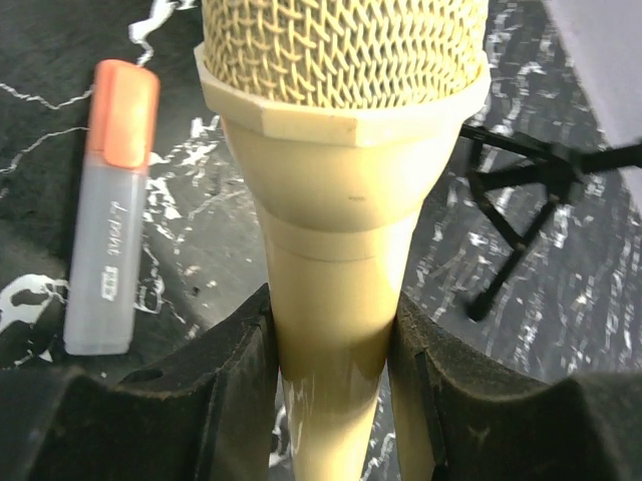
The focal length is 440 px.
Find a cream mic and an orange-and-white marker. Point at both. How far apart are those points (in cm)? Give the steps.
Cream mic: at (346, 80), depth ≈ 6.6 cm
Orange-and-white marker: at (124, 102), depth ≈ 17.1 cm
Offset in the image plane ≈ 9.2 cm
Depth offset = 17.1 - 6.6 = 10.5 cm
Total distance = √(offset in the image plane² + depth offset²) = √(9.2² + 10.5²) = 14.0 cm
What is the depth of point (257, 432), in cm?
9.4
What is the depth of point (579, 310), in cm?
45.5
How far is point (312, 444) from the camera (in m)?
0.14
